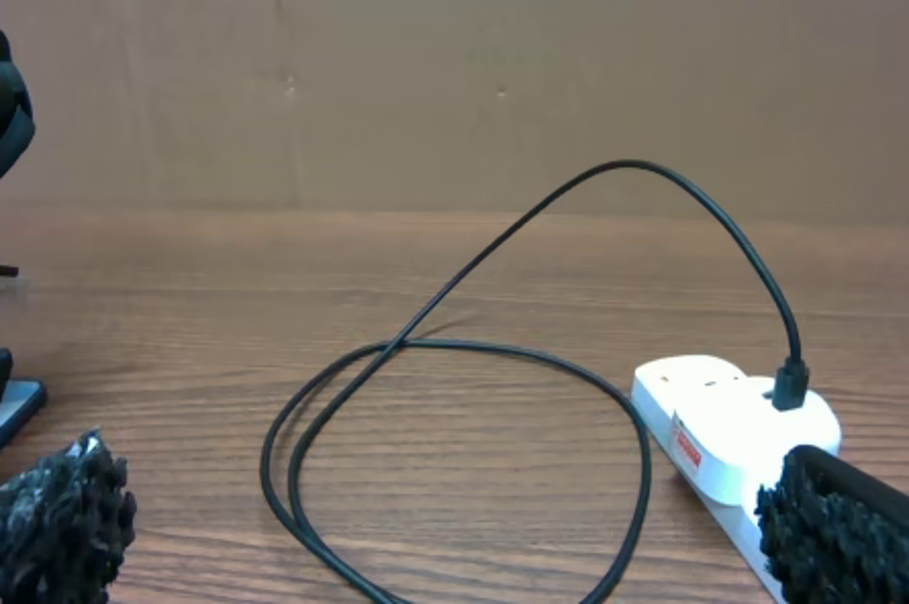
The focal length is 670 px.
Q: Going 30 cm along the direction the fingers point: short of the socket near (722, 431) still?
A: no
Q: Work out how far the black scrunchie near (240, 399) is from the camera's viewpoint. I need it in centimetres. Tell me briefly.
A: I don't see the black scrunchie anywhere in the frame.
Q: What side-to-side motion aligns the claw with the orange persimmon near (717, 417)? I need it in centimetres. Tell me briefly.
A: The camera can't see the orange persimmon from here.
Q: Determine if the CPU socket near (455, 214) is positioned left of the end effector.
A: I'd need a view that shows the CPU socket, and this one doesn't.
